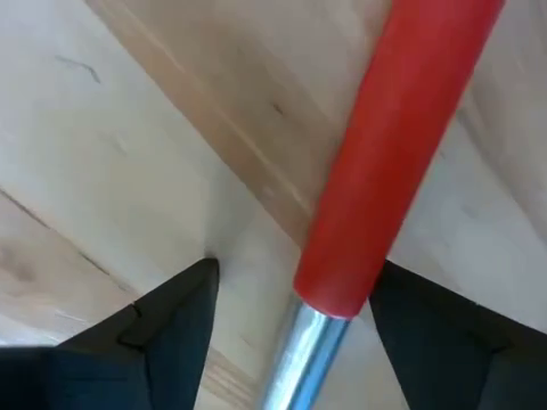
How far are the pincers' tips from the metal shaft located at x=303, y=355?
I'd put it at 1.0 inches.
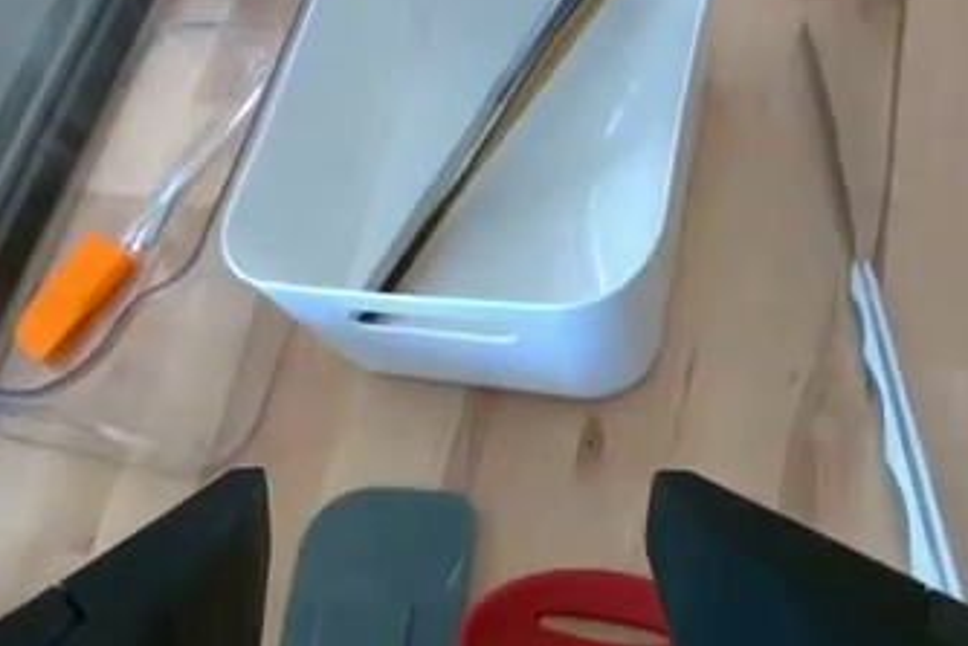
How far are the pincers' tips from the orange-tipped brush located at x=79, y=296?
I'd put it at 13.2 inches.
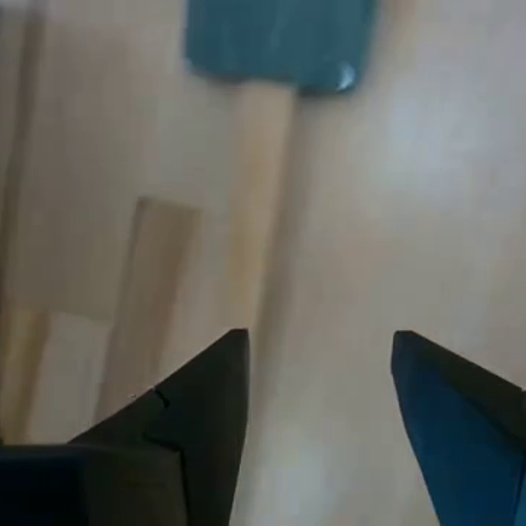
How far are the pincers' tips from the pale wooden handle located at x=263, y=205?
I'd put it at 3.1 inches.
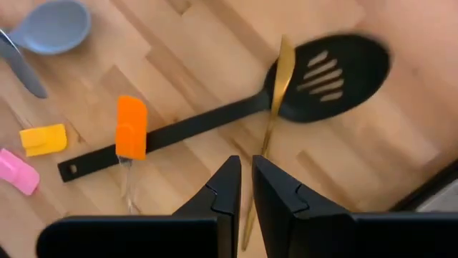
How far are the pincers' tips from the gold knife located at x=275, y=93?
I'd put it at 5.0 inches.
